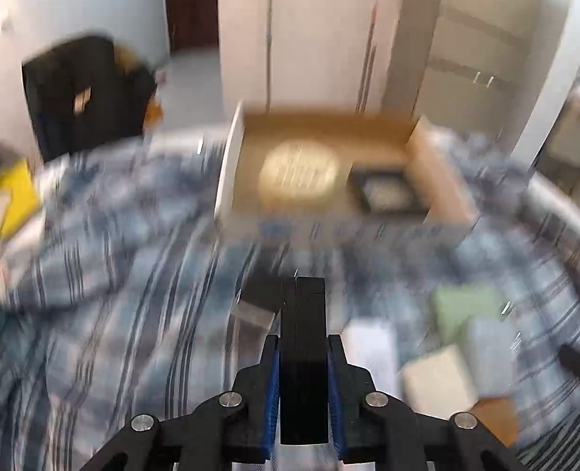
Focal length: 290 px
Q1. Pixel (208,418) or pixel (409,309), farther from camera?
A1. Pixel (409,309).

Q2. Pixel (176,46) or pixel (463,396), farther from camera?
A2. Pixel (176,46).

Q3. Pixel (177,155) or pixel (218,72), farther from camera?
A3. Pixel (218,72).

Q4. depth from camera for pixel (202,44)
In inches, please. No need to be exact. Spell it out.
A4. One hundred thirty inches.

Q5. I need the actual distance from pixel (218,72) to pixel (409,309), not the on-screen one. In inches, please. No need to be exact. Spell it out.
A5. One hundred twenty-three inches.

